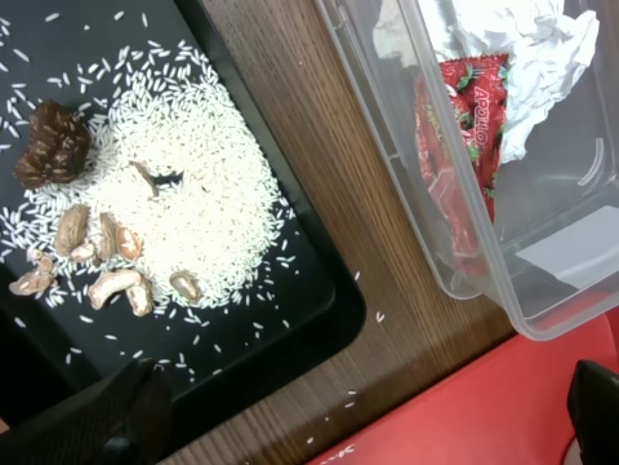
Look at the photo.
Seen from the hand camera, aiming at the red tray located at (x=490, y=417) calls for a shift down.
Lining my fingers up with the black tray located at (x=319, y=299) takes a sideways move of 3.4 centimetres to the left.
Depth-wise, along the approach, the black tray located at (x=319, y=299) lies in front of the fingers by 16.3 centimetres.
Measured along the approach axis, the fingertips are short of the red tray located at (x=490, y=417) by 17.3 centimetres.
To bring the tool in line with the red tray located at (x=490, y=417), nudge it right.
